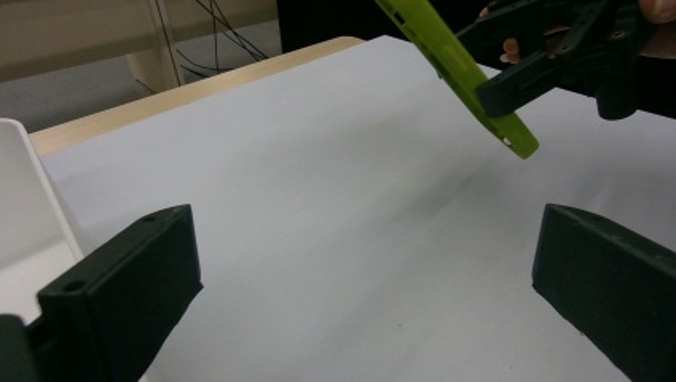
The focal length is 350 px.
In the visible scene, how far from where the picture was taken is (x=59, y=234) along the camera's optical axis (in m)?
0.253

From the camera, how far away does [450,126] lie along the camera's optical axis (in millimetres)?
402

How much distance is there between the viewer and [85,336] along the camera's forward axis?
0.056 m

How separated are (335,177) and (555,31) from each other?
203 mm

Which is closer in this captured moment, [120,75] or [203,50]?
[120,75]

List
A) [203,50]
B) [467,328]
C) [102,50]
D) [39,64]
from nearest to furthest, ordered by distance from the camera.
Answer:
[467,328]
[39,64]
[102,50]
[203,50]

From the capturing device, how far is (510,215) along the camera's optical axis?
0.965 ft

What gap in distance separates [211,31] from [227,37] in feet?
2.741

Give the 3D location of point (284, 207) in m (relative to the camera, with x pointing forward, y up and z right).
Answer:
(0.292, -0.014, -0.043)

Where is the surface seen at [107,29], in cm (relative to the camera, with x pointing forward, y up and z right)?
(134.7, 63.7, -89.9)

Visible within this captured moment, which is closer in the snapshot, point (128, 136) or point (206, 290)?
point (206, 290)

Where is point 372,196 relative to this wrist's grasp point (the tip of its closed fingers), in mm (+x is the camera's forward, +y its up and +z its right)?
(194, 1, 22)

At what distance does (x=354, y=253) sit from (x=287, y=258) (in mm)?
50

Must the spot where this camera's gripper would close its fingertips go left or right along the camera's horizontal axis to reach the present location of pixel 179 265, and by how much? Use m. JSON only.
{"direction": "left", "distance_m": 0.047}

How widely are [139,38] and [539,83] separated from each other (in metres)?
1.672

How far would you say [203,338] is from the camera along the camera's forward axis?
0.204 meters

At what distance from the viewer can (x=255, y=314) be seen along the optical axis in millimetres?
217

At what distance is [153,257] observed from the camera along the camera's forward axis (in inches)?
2.81

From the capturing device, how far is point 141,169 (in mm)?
324

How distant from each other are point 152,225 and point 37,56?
1633 mm

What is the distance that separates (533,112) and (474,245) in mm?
266

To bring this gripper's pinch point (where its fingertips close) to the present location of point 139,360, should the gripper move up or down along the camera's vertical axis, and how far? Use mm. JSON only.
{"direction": "down", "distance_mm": 26}

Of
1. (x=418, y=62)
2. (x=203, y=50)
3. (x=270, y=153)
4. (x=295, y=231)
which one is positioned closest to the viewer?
(x=295, y=231)

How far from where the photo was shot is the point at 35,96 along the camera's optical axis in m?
1.805

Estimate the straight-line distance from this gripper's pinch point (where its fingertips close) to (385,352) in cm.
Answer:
12.8

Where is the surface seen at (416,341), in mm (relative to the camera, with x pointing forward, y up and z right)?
(208, -91, 49)
